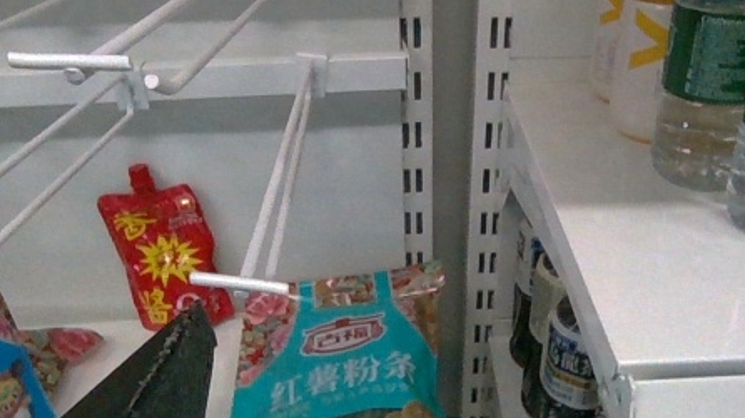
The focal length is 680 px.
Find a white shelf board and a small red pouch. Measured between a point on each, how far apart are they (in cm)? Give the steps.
White shelf board: at (670, 286), depth ≈ 35.0 cm
Small red pouch: at (162, 236), depth ≈ 63.1 cm
Difference in the image plane ≈ 37.4 cm
Depth difference = 63.1 - 35.0 = 28.1 cm
Distance = √(difference in the image plane² + depth difference²) = √(37.4² + 28.1²) = 46.8 cm
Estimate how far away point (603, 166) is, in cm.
46.6
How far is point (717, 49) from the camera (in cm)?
38.4
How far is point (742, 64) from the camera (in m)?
0.38
